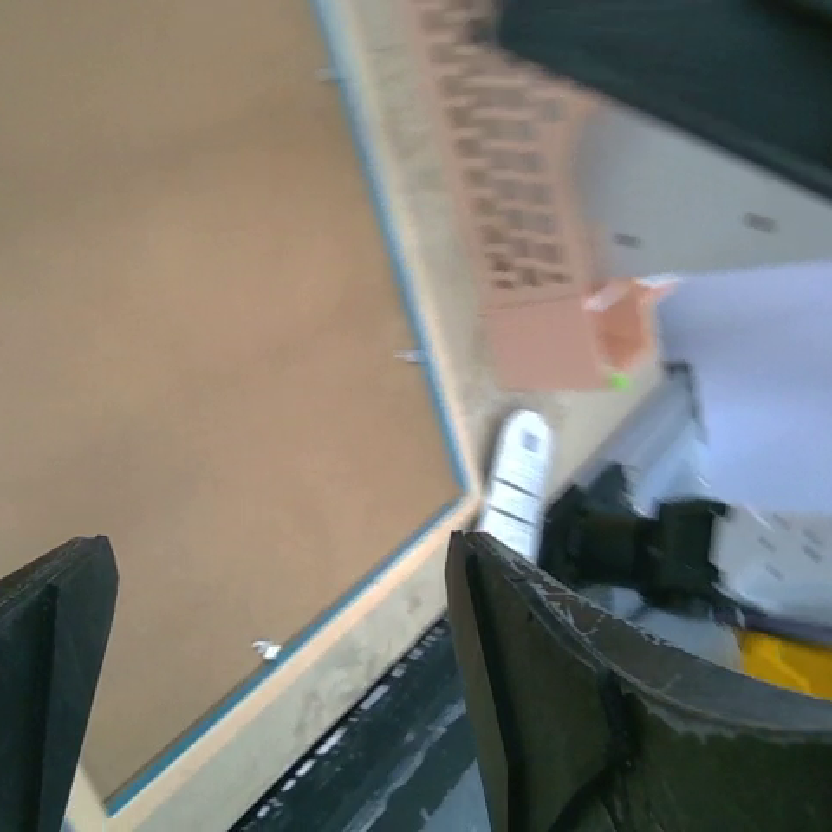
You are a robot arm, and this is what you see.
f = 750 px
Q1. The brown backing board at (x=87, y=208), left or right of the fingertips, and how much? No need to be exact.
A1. Best guess: 0.10 m to the left.

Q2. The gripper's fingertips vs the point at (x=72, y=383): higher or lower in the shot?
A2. The gripper's fingertips are lower in the shot.

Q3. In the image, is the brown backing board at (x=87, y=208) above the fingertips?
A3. Yes.

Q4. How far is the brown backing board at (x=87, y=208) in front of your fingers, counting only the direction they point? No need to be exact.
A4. I'd say 0.23 m.

